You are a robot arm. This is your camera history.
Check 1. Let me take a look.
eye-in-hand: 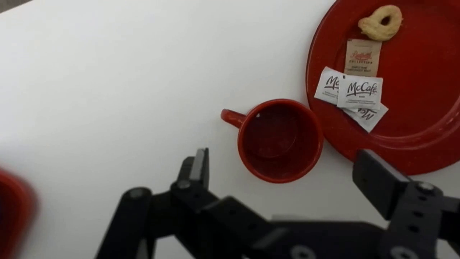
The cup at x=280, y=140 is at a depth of 14in.
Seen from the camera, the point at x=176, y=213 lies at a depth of 4in.
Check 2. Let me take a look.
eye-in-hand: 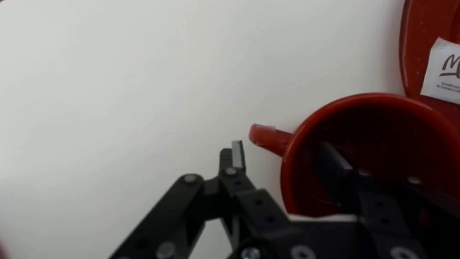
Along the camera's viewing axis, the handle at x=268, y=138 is 6in out.
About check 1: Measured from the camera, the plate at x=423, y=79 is 13in away.
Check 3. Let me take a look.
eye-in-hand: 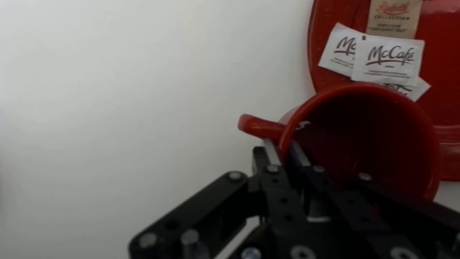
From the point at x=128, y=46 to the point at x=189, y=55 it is 3in.
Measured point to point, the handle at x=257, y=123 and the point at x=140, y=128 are 7in apart.
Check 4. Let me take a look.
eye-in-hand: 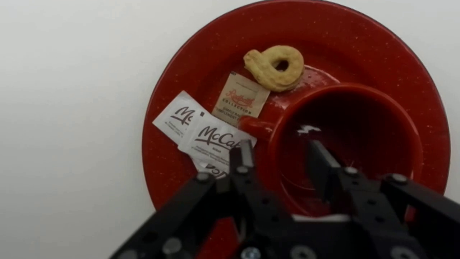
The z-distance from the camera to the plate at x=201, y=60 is 10in.
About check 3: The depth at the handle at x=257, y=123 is 7in.
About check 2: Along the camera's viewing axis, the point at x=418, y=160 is 6in out.
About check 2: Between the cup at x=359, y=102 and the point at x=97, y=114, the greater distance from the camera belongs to the point at x=97, y=114.
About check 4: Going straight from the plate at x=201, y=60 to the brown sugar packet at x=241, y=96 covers 2in.
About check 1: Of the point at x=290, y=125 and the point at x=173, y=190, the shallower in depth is the point at x=173, y=190.
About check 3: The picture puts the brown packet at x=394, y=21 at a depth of 9in.
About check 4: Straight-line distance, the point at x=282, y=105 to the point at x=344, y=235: 7in.
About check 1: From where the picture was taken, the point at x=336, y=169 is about 14in away.
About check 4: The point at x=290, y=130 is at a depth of 9in.
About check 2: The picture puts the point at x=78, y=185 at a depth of 10in.
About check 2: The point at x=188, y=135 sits 9in from the camera.
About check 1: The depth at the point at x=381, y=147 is 14in.
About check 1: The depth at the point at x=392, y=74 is 14in.
